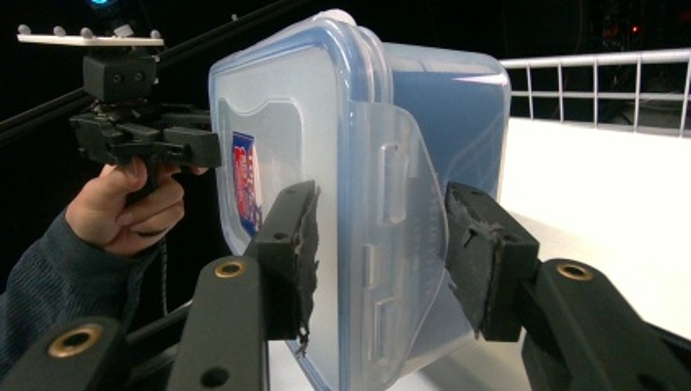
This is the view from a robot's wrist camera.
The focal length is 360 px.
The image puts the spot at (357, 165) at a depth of 85 mm.
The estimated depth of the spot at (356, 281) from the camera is 92 mm.
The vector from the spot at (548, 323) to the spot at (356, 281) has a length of 44 mm.
